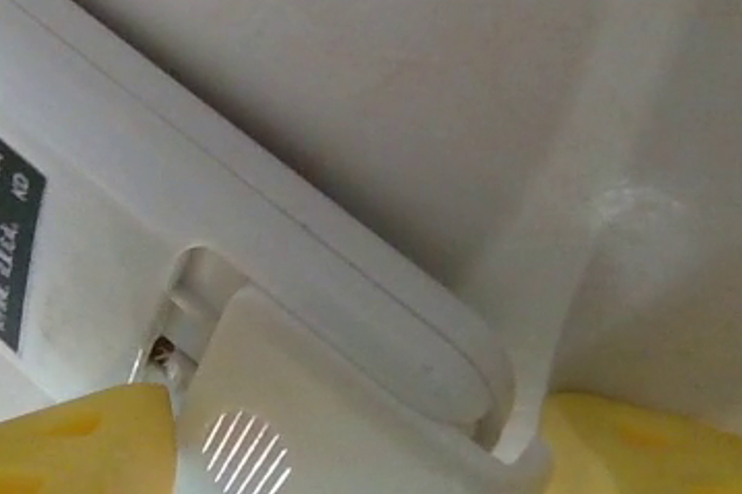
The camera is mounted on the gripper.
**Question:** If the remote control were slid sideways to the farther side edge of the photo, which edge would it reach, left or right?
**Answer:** right

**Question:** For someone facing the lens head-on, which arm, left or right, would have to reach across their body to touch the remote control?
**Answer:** left

